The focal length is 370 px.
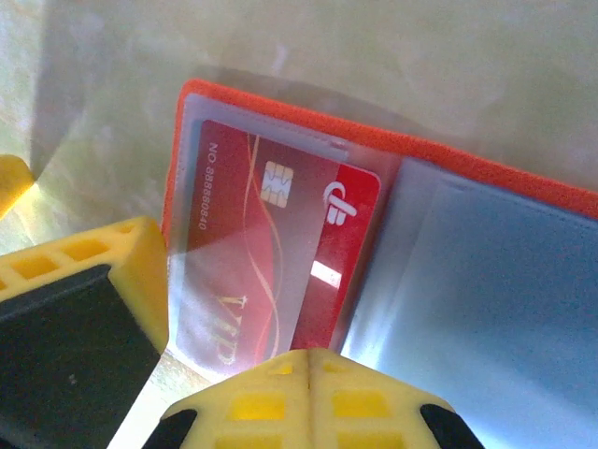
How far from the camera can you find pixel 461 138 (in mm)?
84

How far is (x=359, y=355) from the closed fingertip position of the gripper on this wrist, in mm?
23

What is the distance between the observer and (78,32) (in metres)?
0.13

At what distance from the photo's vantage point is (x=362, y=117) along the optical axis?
0.307 ft

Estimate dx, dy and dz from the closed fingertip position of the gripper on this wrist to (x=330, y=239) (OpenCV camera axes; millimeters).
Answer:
(6, -32, 10)

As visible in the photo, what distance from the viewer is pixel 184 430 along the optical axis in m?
0.06

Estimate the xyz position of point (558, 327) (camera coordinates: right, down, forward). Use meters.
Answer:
(0.057, 0.023, 0.080)

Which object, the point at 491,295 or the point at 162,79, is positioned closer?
the point at 491,295

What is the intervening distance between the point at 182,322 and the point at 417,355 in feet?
0.30

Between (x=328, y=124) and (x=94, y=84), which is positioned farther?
(x=94, y=84)

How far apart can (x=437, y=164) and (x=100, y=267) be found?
0.08 metres

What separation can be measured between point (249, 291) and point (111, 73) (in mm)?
93

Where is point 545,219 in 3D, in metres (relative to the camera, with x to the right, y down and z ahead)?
(0.052, -0.001, 0.078)

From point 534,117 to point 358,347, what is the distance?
0.07 m

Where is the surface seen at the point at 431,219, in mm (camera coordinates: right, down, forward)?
(32, -1, 89)

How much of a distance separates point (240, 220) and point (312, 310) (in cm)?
3.6

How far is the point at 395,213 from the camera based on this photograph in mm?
93

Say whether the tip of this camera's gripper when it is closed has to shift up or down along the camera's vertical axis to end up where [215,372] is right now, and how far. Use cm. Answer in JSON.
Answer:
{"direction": "down", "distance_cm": 2.2}

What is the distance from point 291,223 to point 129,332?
0.05 m

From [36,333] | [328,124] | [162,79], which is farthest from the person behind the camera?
[162,79]

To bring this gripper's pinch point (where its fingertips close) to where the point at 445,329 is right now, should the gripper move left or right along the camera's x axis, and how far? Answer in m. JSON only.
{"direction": "right", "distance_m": 0.036}

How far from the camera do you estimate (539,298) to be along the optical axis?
0.265ft

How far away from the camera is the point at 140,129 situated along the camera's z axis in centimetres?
13.1

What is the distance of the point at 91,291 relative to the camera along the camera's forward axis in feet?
0.26

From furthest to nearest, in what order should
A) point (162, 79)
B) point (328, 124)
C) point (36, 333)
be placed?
point (162, 79) → point (328, 124) → point (36, 333)

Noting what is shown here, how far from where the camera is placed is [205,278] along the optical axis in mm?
132

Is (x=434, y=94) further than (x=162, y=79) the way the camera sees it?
No
